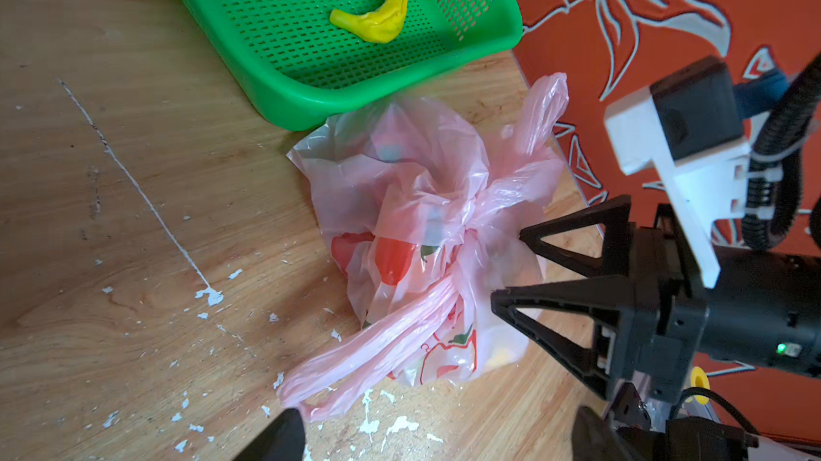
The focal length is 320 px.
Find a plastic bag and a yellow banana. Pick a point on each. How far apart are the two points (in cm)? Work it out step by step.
Plastic bag: at (426, 196), depth ≈ 21.4 cm
Yellow banana: at (379, 25), depth ≈ 36.5 cm
Gap across the image ≈ 21.0 cm
Depth gap = 36.5 − 21.4 = 15.1 cm
Distance = √(gap across the image² + depth gap²) = √(21.0² + 15.1²) = 25.9 cm
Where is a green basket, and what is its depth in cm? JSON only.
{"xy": [290, 35], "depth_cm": 32.7}
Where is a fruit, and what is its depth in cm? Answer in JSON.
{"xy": [395, 251], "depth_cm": 21.6}
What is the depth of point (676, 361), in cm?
15.3
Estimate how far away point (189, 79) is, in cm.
27.0
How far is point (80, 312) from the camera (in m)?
0.20
